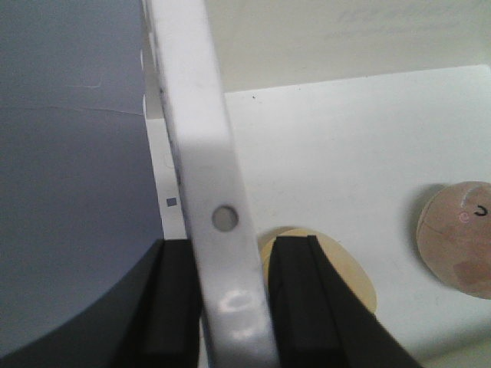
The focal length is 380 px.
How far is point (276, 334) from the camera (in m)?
0.081
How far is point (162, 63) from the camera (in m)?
0.091
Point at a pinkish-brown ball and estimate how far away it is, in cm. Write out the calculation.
Position in the image: (454, 226)
Edge pixels: (453, 185), (453, 287)
Span in pixels = 287 - 185 = 102 px
Physical span ≈ 8.0 cm
Distance from the camera = focal length × physical span / span in pixels = 380 × 8.0 / 102 = 29.8 cm
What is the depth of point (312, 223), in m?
0.326
